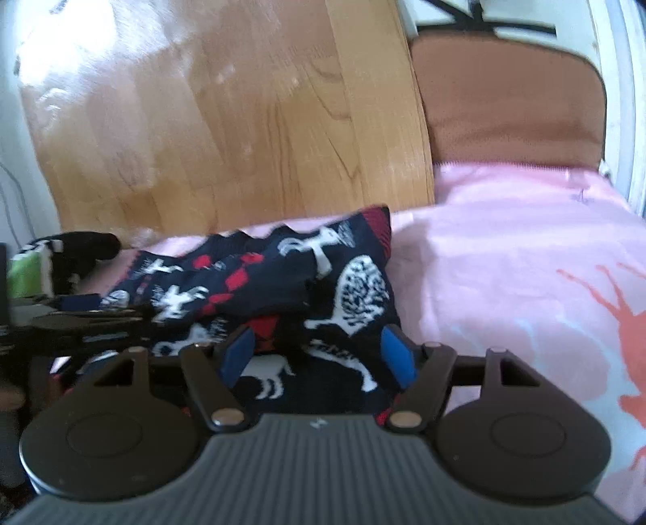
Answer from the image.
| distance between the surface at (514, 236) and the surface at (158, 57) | 0.52 m |
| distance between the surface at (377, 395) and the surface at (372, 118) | 0.32 m |
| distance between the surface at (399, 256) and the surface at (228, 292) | 0.16 m |
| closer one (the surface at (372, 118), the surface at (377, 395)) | The surface at (377, 395) |
